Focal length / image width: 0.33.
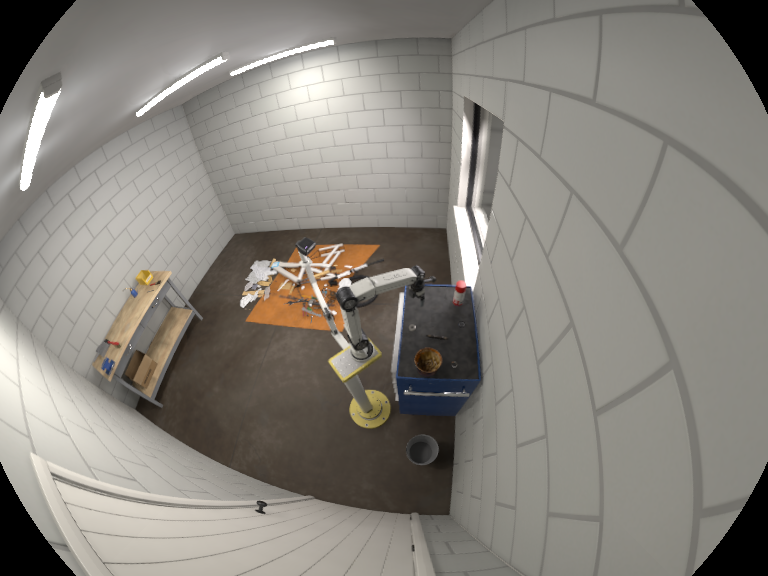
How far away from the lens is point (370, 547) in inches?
24.93

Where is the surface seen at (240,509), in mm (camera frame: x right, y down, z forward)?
(-646, 996, 698)

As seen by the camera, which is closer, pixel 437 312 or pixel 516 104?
pixel 516 104

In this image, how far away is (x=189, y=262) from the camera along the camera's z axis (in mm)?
3197

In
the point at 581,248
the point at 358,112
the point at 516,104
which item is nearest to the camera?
the point at 581,248

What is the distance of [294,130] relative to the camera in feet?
9.131

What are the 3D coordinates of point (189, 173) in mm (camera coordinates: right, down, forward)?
(-3078, -1812, 2901)

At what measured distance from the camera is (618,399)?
280 mm

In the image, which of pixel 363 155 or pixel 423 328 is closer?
pixel 423 328

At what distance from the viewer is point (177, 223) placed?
2858 mm

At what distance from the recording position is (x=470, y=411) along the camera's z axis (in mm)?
1442

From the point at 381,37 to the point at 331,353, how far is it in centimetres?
339.8

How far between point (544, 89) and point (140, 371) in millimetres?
3923

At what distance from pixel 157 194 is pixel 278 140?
1.932 meters

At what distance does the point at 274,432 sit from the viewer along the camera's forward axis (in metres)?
1.945

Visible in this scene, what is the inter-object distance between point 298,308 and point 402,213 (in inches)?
78.95

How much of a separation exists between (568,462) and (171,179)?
182.34 inches

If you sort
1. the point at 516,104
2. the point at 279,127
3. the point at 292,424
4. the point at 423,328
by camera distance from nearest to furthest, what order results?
1. the point at 516,104
2. the point at 423,328
3. the point at 292,424
4. the point at 279,127

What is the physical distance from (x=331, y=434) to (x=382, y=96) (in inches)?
141.01

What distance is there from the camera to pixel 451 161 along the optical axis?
2866 mm

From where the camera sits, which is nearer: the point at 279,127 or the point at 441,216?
the point at 279,127

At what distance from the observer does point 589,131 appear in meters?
0.343

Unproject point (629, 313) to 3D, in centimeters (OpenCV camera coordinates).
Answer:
(41.9, 4.4, 28.8)
